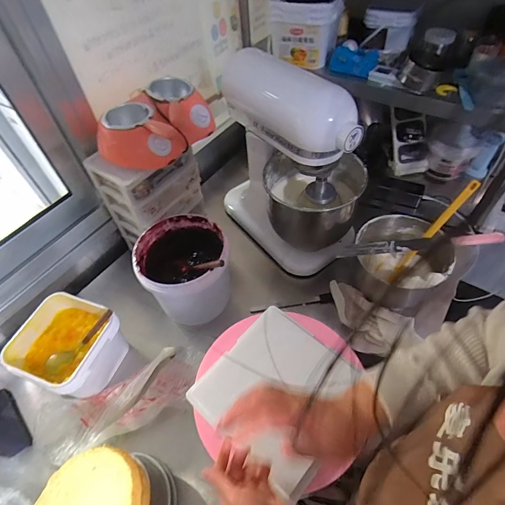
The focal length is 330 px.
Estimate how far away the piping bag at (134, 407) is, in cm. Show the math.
Edges: (49, 451), (197, 360)
True span ~ 34.9 cm
Span in the image = sqrt((197 - 49)**2 + (451 - 360)**2) = 174 px
Depth = focal length * true span / span in the image = 330 * 34.9 / 174 = 66.2 cm
